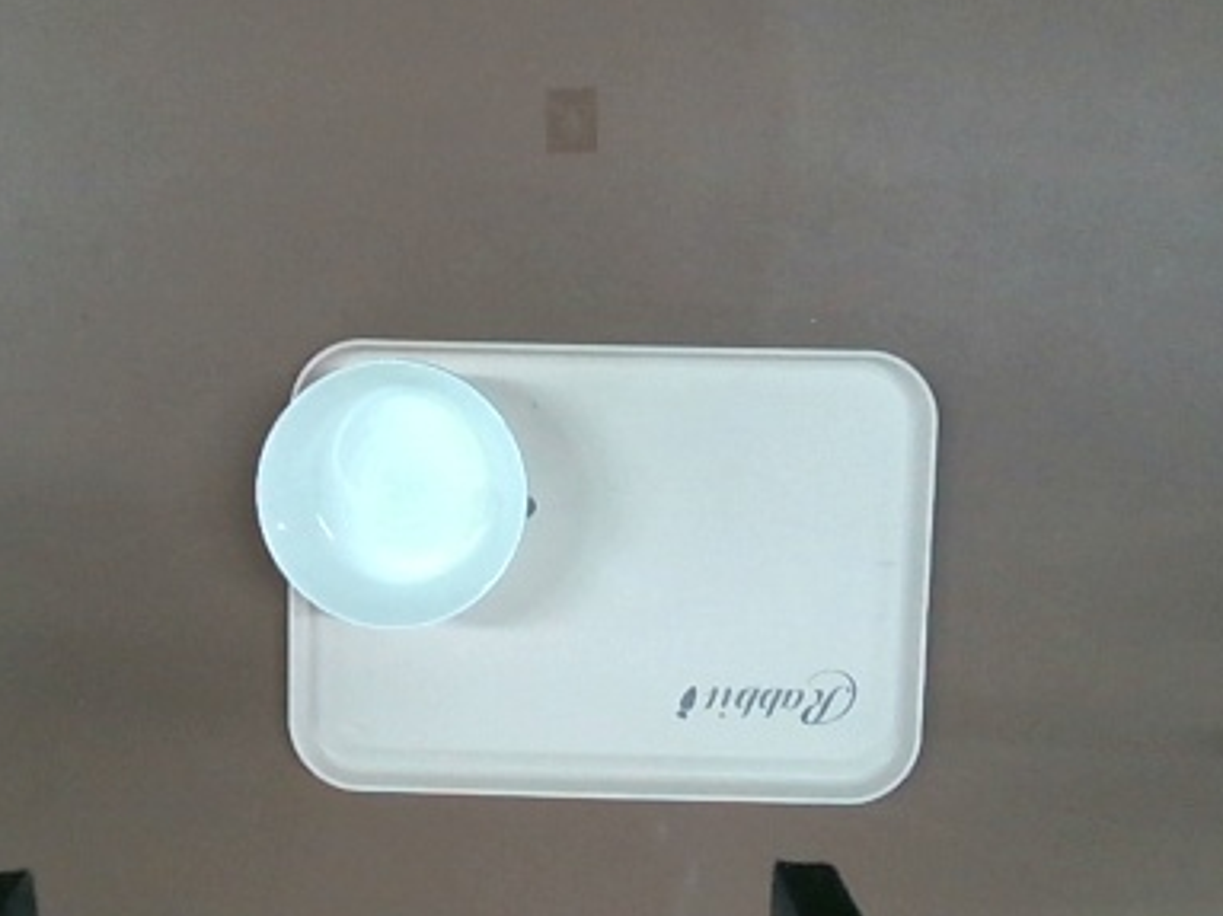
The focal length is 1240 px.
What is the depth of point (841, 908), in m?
0.13
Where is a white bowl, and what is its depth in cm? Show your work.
Position in the image: (391, 464)
Edge pixels: (257, 494), (525, 494)
Span in pixels = 525 - 257 = 268 px
Physical span ~ 12.1 cm
Distance from the camera = focal length * physical span / span in pixels = 1240 * 12.1 / 268 = 56.0 cm
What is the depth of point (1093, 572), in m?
0.59
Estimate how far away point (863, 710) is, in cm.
60.2
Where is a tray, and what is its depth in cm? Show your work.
Position in the image: (704, 630)
Edge pixels: (605, 797), (616, 351)
Span in pixels = sqrt((616 - 605)**2 + (797 - 351)**2) = 446 px
Physical span ~ 22.0 cm
Distance from the camera = focal length * physical span / span in pixels = 1240 * 22.0 / 446 = 61.2 cm
